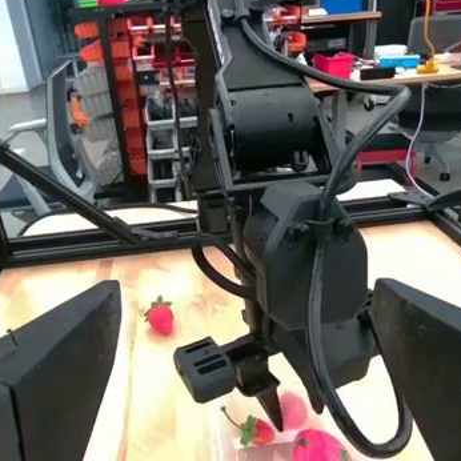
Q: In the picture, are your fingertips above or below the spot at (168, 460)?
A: above
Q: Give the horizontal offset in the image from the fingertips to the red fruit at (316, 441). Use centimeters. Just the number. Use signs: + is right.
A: 7.7
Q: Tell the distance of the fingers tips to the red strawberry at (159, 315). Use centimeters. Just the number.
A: 43.4
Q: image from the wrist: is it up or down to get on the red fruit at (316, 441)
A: down
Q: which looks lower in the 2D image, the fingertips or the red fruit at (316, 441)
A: the red fruit at (316, 441)
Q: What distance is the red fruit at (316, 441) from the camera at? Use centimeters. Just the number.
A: 33.6
